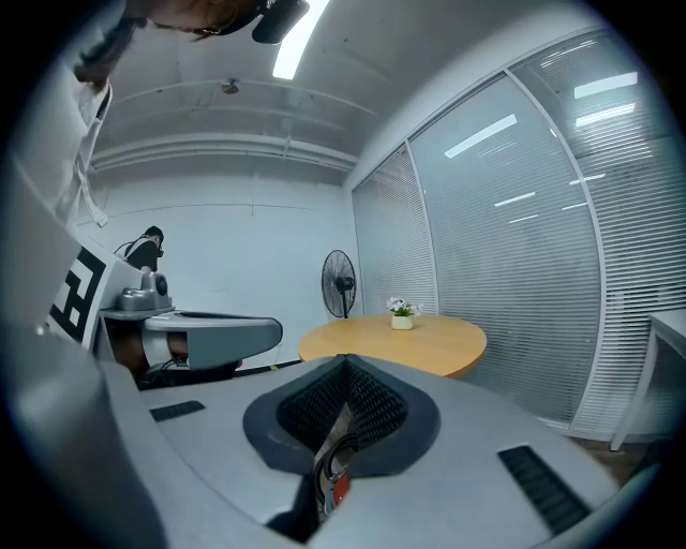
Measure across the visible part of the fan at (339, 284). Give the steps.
True size ≈ 39.1 cm
Edges: (322, 284), (355, 284)
Size in the image = 355 - 322 = 33 px
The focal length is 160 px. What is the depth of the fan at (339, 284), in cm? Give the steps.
Depth = focal length · true size / size in the image = 160 · 39.1 / 33 = 189.6 cm
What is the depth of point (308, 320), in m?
2.031
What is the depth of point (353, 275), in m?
1.948
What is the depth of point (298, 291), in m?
2.001
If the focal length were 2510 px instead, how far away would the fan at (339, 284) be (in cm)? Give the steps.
Depth = focal length · true size / size in the image = 2510 · 39.1 / 33 = 2974.0 cm
